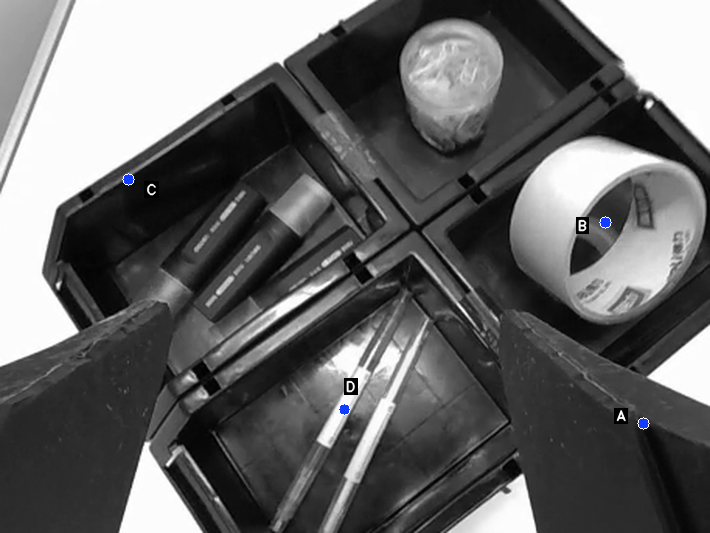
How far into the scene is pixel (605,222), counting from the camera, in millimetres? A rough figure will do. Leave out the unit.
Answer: 362
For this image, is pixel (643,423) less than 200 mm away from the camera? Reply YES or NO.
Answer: YES
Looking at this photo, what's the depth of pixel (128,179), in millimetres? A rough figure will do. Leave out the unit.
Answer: 316
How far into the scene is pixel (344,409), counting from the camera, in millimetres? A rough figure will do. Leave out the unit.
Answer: 352
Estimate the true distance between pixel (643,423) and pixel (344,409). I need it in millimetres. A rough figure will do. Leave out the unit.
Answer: 283
